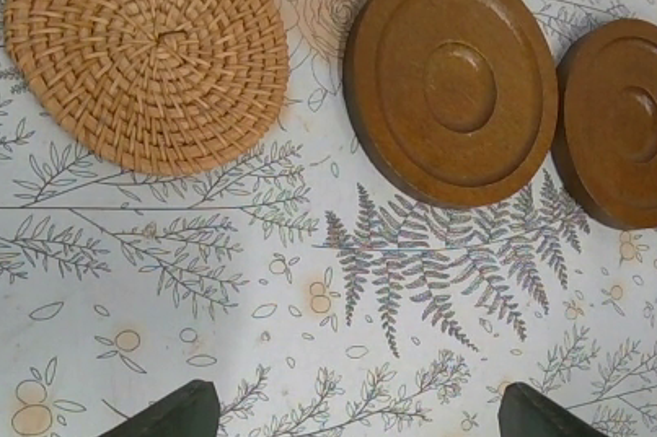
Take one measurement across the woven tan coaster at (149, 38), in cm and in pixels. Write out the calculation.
True size ≈ 10.0 cm
Opposite edges: (5, 46), (287, 46)
Size in the image = 287 - 5 = 282 px
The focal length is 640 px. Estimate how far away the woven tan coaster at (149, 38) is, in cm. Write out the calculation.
Distance = focal length × true size / size in the image = 640 × 10.0 / 282 = 22.7 cm
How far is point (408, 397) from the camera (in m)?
0.289
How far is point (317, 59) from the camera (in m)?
0.264
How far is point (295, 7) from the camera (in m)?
0.259
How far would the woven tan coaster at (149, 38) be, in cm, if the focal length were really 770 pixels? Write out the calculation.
Distance = focal length × true size / size in the image = 770 × 10.0 / 282 = 27.3 cm
